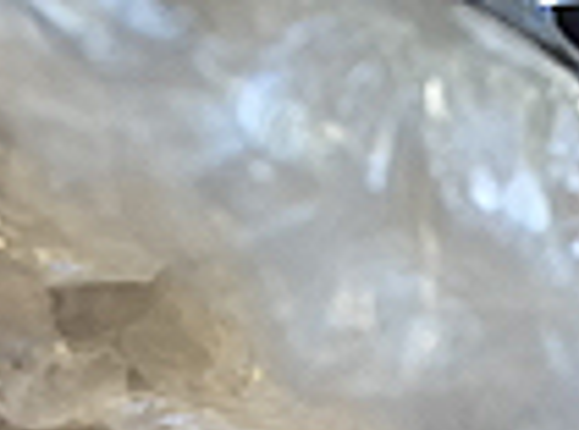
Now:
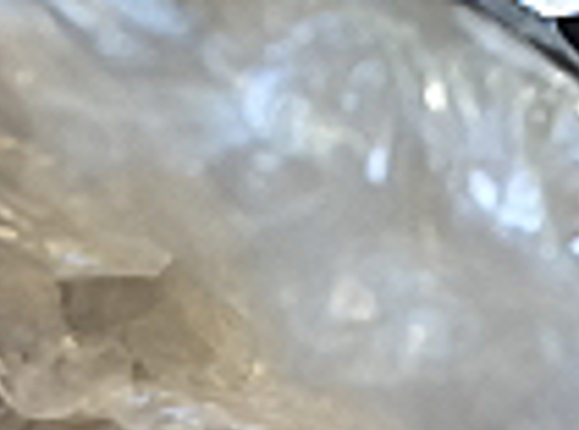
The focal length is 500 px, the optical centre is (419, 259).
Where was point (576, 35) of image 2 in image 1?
[570, 24]
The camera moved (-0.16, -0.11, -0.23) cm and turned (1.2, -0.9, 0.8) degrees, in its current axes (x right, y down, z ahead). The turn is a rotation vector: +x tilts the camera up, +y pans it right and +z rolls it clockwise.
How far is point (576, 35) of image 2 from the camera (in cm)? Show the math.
Same point in image 1: (570, 24)
Lens distortion: small
Without the rotation = (570, 24) rotated by (-1.2, 0.9, -0.8) degrees = (574, 33)
Parallax in x = 574 - 576 = -2 px, too small to triangulate
Depth ≈ 56.4 cm
